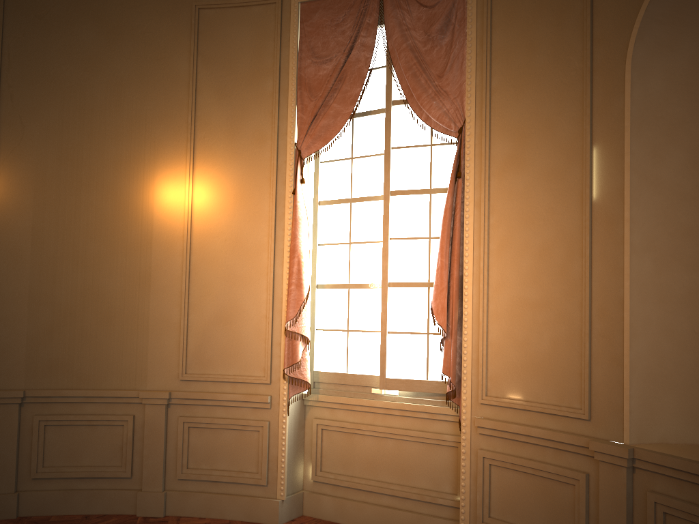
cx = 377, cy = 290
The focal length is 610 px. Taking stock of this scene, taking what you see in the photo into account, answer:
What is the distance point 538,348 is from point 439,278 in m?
0.74

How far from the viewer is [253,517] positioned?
4.24 meters

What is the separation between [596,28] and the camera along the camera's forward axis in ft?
10.1

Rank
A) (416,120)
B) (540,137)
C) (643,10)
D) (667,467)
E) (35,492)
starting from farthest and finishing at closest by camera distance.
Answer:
(35,492) → (416,120) → (540,137) → (643,10) → (667,467)

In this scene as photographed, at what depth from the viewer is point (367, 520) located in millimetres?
4150

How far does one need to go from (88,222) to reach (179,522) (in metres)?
2.26

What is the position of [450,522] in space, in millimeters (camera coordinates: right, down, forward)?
(463, 1484, 3854)

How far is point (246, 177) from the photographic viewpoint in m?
4.42

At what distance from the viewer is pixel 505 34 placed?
3523mm

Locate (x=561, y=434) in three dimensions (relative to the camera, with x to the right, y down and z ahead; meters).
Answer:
(0.93, 0.74, 3.07)

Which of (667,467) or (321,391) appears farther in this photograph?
(321,391)

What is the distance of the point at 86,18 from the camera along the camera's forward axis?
14.8ft

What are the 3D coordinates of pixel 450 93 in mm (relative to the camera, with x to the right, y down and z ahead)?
(458, -1229, 3777)

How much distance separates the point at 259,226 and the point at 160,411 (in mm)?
1520

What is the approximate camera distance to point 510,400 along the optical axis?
336cm

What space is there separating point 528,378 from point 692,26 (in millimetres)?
1910

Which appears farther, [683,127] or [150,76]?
[150,76]

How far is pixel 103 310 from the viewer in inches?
175

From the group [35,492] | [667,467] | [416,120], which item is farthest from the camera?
[35,492]

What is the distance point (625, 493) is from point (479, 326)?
46.4 inches

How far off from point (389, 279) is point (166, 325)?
66.9 inches

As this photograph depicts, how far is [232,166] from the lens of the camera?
4.45 meters

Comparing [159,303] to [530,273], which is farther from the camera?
[159,303]
